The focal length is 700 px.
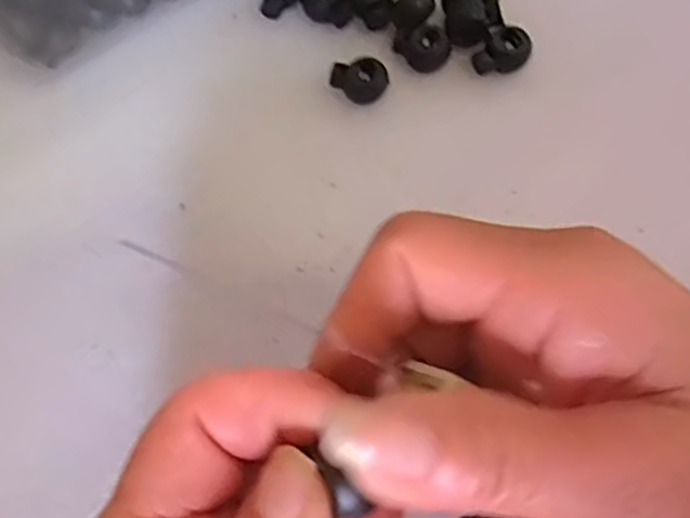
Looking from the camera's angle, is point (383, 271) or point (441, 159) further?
point (441, 159)

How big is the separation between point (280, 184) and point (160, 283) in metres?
0.061

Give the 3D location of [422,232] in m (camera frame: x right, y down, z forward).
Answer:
(0.018, -0.006, 0.160)

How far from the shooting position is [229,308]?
262mm

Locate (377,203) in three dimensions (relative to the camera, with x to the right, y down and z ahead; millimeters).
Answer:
(13, -22, 278)

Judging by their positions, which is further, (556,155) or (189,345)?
(556,155)

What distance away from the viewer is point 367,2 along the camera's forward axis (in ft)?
1.009

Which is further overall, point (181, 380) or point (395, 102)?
point (395, 102)

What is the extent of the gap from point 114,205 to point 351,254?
0.333ft

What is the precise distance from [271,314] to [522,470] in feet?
0.460

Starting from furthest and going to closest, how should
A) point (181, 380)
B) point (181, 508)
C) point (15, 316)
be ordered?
1. point (15, 316)
2. point (181, 380)
3. point (181, 508)

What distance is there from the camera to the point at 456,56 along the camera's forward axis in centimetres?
30.1

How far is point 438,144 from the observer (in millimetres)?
290

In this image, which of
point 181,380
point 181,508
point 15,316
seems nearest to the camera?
point 181,508

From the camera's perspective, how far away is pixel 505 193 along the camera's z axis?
0.922 ft

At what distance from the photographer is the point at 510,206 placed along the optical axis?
27.8 cm

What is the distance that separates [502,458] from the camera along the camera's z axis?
13.8 cm

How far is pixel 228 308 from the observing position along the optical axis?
10.30 inches

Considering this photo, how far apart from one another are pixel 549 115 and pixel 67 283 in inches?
8.19

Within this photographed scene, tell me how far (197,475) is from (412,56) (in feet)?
0.684

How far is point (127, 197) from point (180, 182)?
0.024 metres

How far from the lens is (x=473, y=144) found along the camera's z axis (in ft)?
0.947

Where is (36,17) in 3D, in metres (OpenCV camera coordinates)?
(-0.124, -0.097, 0.277)
